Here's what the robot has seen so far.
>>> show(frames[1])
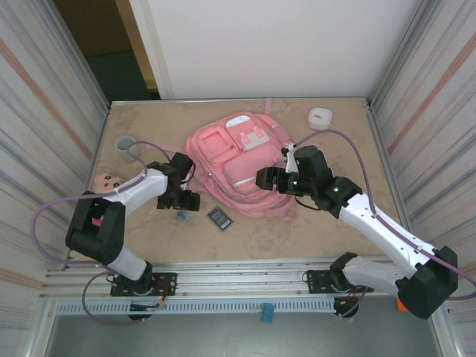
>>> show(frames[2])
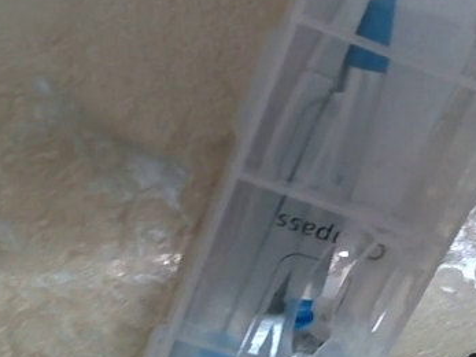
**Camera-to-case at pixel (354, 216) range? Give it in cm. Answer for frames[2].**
The camera is 11.0 cm from the case at pixel (354, 216).

